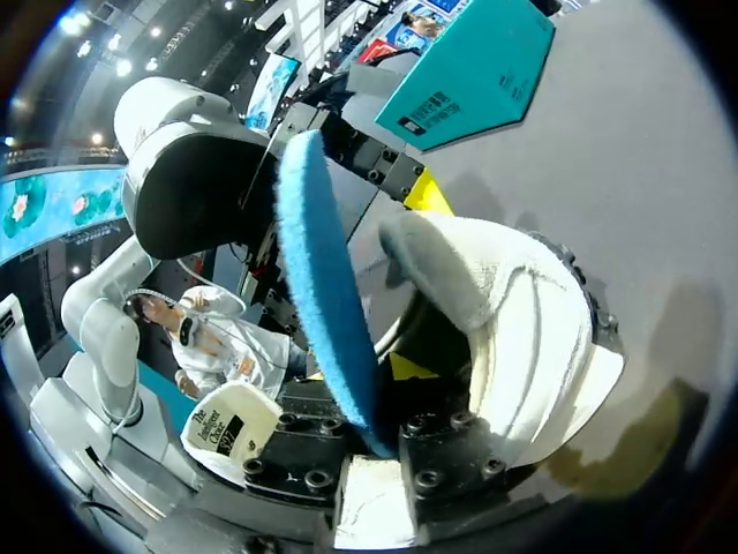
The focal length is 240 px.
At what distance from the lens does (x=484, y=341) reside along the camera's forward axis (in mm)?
70

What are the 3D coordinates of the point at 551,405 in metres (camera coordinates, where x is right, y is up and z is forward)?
(0.067, -0.053, 0.063)

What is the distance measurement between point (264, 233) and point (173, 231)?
0.062 meters

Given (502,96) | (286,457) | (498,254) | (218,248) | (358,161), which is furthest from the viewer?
(218,248)

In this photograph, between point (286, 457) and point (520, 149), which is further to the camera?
point (520, 149)

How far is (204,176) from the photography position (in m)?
0.088

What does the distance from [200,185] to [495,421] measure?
0.153 meters

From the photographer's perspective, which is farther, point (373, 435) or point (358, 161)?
point (358, 161)

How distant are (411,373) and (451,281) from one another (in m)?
0.045

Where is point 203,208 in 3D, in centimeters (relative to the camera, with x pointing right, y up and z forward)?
(-8.6, 2.9, 9.9)

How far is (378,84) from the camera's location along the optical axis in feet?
1.941

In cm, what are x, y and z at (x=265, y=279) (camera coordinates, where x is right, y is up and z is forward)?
(-7.3, -0.9, 15.3)

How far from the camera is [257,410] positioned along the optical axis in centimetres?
10.8

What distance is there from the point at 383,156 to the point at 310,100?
2.707 metres

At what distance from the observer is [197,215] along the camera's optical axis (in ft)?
0.319

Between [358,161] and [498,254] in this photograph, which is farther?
[358,161]

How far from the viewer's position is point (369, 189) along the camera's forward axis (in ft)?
8.254

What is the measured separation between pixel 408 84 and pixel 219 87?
6.031 m

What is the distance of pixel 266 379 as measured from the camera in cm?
105.0

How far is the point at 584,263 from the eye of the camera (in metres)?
0.113

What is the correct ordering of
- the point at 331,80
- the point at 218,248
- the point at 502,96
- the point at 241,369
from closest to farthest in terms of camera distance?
the point at 502,96
the point at 241,369
the point at 331,80
the point at 218,248

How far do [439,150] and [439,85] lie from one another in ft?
0.662

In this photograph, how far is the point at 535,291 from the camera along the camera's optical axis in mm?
65
